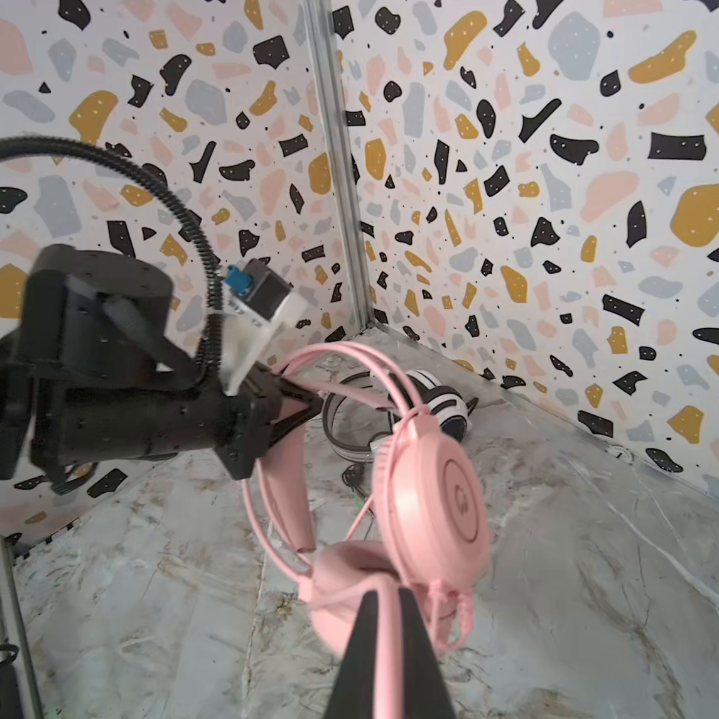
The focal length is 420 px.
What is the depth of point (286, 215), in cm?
77.2
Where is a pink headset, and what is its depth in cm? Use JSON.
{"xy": [428, 554], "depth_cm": 26.5}
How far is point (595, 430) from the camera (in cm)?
67.7
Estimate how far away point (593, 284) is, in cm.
56.7
